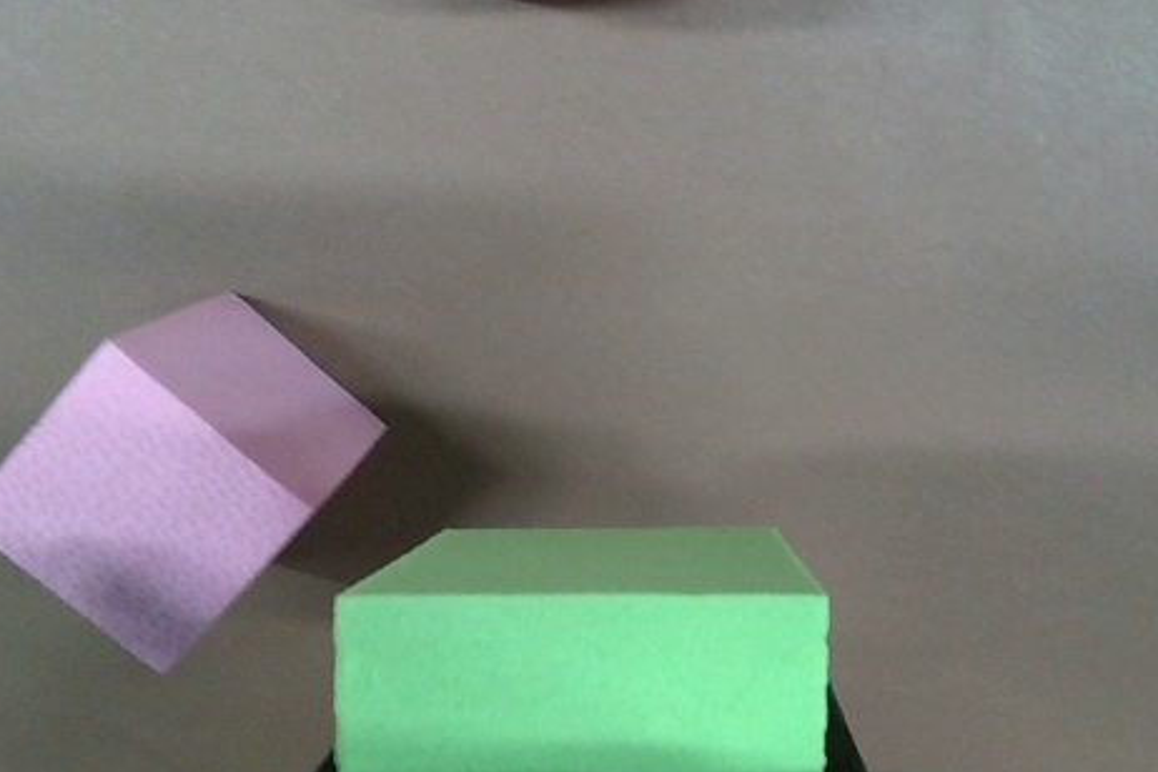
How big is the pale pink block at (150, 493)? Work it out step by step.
Physical span ≈ 8.6 cm
Edges: (60, 596), (285, 340)
Span in the image = √((285 - 60)² + (596 - 340)²) = 341 px
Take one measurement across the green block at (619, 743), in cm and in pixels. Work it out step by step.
Physical span ≈ 5.8 cm
Edges: (337, 743), (823, 743)
Span in the image = 823 - 337 = 486 px
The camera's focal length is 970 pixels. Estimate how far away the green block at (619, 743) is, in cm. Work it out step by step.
Distance = focal length · physical span / span in the image = 970 · 5.8 / 486 = 11.6 cm
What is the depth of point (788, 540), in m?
0.287
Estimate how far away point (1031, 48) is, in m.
0.254
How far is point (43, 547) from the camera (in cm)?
20.8
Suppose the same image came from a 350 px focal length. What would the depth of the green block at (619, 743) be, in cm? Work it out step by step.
Distance = focal length · physical span / span in the image = 350 · 5.8 / 486 = 4.2 cm
